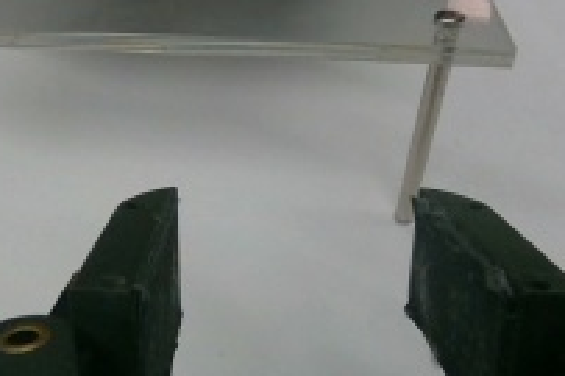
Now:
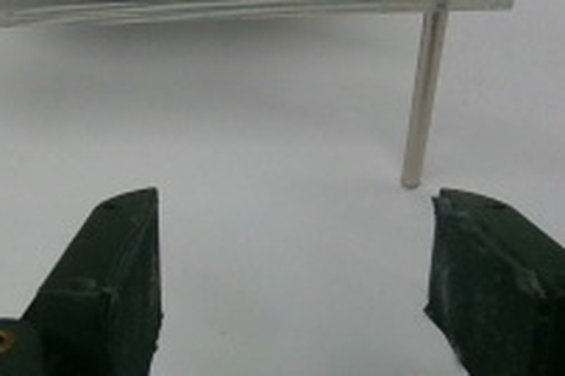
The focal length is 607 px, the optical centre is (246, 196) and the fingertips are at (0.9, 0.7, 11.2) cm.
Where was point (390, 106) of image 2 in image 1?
[386, 145]
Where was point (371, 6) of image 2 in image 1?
[380, 56]
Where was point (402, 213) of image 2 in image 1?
[393, 245]
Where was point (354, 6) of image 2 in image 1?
[365, 55]
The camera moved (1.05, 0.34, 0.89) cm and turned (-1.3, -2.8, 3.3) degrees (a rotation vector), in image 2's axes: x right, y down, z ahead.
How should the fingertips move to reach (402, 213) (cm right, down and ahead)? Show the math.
Match in image 1: (393, 245)
Lens distortion: small
With the camera's turn undone = (393, 245) rotated by (1.3, 2.8, -3.3) degrees = (427, 222)
Disparity in x = 427 - 402 = 25 px
Pixels from centre = 427 - 246 = 181 px
Depth = (focal length × move right - pixels from centre × move ahead) / disparity = (607 × 1.05 - 181 × 0.89) / 25 = (637.35 - 161.09) / 25 = 476.26 / 25 = 19.1 cm
Right of the camera = (x - centre x) × depth / focal length = (402 - 246) × 19.1 / 607 = 4.9 cm
Down from the camera = (y - centre y) × depth / focal length = (213 - 196) × 19.1 / 607 = 0.5 cm
Offset = (right, down, depth) - fingertips = (4.9, 0.5, 19.1) - (0.9, 0.7, 11.2) = (4.0, -0.2, 7.9) cm
Between the fingers? no
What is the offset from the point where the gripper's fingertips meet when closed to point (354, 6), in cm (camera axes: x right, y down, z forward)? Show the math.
Match in image 1: (365, 55)
Lens distortion: small
With the camera's turn undone = (365, 55) rotated by (1.3, 2.8, -3.3) degrees = (388, 31)
Disparity in x = 388 - 354 = 34 px
Pixels from centre = 388 - 246 = 142 px
Depth = (focal length × move right - pixels from centre × move ahead) / disparity = (607 × 1.05 - 142 × 0.89) / 34 = (637.35 - 126.38) / 34 = 510.97 / 34 = 15.0 cm
Right of the camera = (x - centre x) × depth / focal length = (354 - 246) × 15.0 / 607 = 2.7 cm
Down from the camera = (y - centre y) × depth / focal length = (6 - 196) × 15.0 / 607 = -4.7 cm
Offset = (right, down, depth) - fingertips = (2.7, -4.7, 15.0) - (0.9, 0.7, 11.2) = (1.8, -5.4, 3.8) cm
Between the fingers? no
